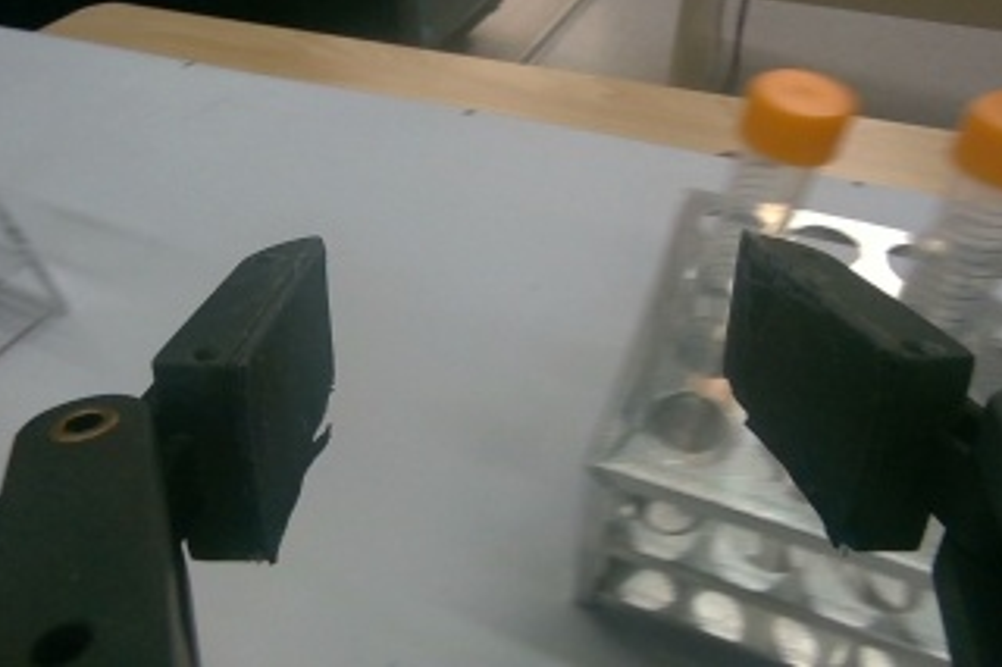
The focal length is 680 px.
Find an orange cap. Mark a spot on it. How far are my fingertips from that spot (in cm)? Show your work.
Where the fingertips would meet: pixel (535, 330), depth ~ 11.2 cm
Orange cap: pixel (796, 101), depth ~ 13.3 cm
Forward = object depth - fingertip depth = 13.3 - 11.2 = 2.1 cm
Right of the fingertips ~ 5.3 cm
Down from the fingertips ~ -4.4 cm
Total distance = sqrt(forward**2 + right**2 + down**2) = sqrt(2.1**2 + 5.3**2 + (-4.4)**2) = 7.2 cm
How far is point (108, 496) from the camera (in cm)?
5.9
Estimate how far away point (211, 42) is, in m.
0.508
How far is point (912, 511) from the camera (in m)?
0.076
